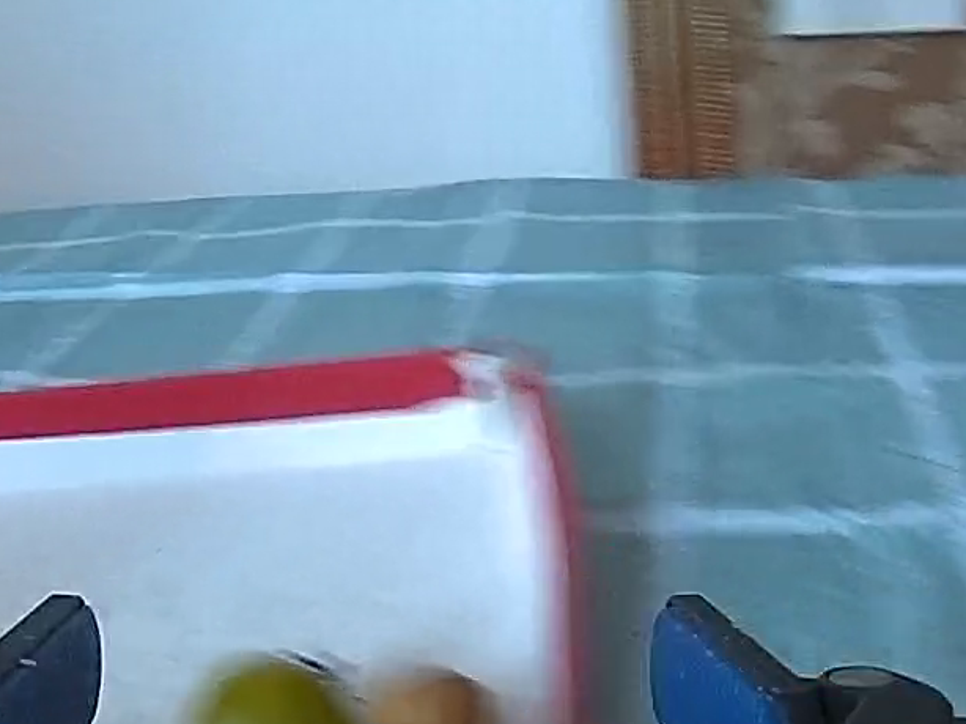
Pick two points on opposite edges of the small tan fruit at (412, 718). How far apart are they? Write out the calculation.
Actual size ≈ 2.4 cm
Endpoints: (370, 718), (490, 718)
Apparent size = 490 - 370 = 120 px
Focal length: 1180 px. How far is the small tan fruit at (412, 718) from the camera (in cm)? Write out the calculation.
Depth = focal length · actual size / apparent size = 1180 · 2.4 / 120 = 23.6 cm
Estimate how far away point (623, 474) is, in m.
0.36
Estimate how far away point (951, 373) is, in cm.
39.0
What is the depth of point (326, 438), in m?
0.37
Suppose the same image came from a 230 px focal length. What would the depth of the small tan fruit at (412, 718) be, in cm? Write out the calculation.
Depth = focal length · actual size / apparent size = 230 · 2.4 / 120 = 4.6 cm
